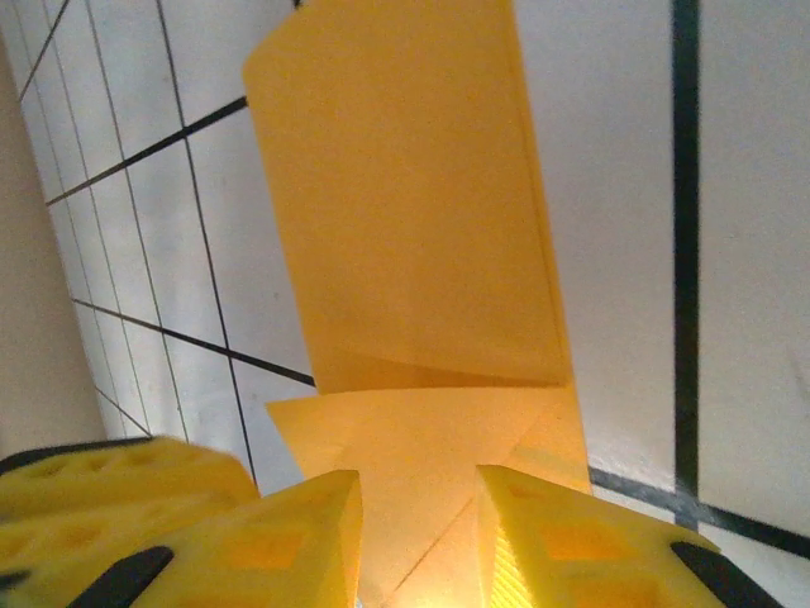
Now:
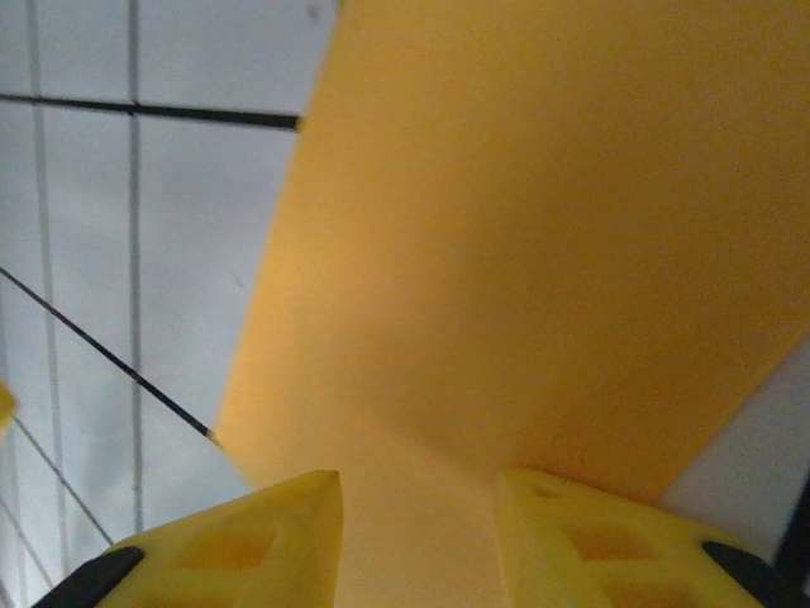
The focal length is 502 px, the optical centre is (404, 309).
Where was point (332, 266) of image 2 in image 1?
[203, 204]
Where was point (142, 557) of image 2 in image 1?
on the gripper
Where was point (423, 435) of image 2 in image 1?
[248, 272]
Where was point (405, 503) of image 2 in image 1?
[254, 316]
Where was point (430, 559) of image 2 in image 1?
[269, 340]
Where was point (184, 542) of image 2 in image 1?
on the gripper
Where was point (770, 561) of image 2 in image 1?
on the gripper
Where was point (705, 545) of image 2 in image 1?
on the gripper
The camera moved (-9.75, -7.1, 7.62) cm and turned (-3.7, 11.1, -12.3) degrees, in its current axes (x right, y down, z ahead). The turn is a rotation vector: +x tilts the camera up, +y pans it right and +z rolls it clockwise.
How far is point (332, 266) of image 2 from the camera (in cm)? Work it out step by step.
Same point in image 1: (203, 204)
Lens distortion: small
With the camera's turn undone = (203, 204) rotated by (3.7, -11.1, 12.3) degrees = (110, 100)
Shift in x = 110 − 332 = -222 px
Pixels from centre = 110 − 404 = -294 px
Depth = (focal length × move right − pixels from centre × move ahead) / shift = (502 × (-9.75) − (-294) × 7.62) / (-222) = (-4894.5 − (-2240.28)) / (-222) = -2654.22 / (-222) = 12.0 cm
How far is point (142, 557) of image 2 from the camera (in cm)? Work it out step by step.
Same point in image 1: it moves with the camera, so can't triangulate
Depth ≈ 6.2 cm
